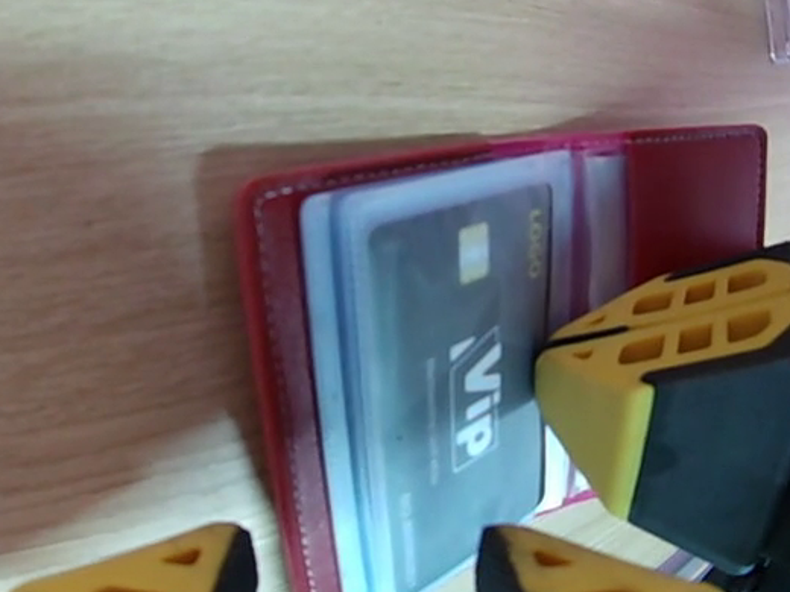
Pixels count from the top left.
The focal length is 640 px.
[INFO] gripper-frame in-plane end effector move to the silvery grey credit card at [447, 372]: 1.6 centimeters to the right, then 0.4 centimeters up.
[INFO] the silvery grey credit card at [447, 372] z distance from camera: 12.3 centimeters.
